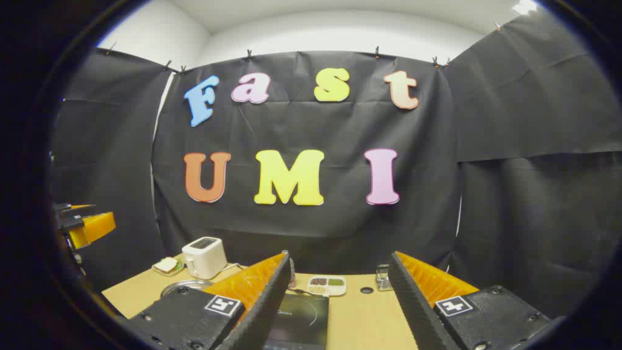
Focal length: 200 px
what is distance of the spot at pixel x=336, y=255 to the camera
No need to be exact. 36 in
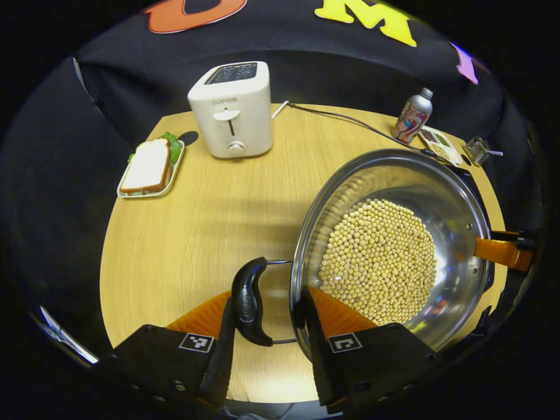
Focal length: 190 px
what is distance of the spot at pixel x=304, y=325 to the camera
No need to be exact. 4 in
